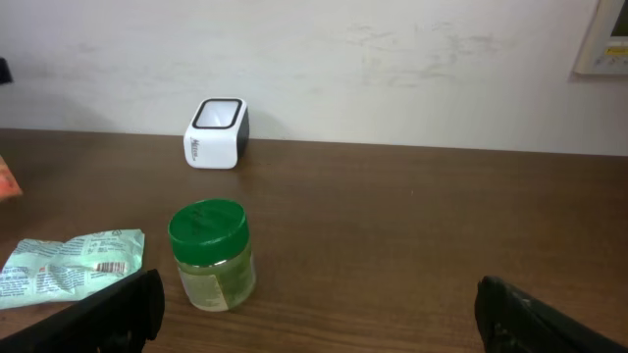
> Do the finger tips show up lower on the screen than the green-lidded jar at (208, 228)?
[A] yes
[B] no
A
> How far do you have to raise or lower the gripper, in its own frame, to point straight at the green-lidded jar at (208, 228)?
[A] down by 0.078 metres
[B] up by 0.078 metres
A
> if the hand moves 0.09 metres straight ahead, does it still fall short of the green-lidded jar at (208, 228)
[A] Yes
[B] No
A
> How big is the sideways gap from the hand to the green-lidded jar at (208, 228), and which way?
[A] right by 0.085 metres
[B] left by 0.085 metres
B
